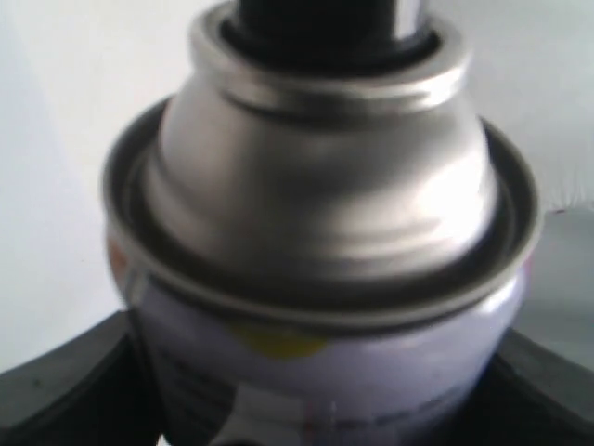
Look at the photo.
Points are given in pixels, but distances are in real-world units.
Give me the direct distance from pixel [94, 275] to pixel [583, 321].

0.953 m

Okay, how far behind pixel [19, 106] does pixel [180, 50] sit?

0.108 m

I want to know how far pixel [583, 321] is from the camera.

0.894 m

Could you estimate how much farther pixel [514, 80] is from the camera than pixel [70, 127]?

0.480 m

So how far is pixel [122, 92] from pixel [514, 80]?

0.636 m

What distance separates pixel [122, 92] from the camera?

0.262 m

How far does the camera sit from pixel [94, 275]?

0.230 m

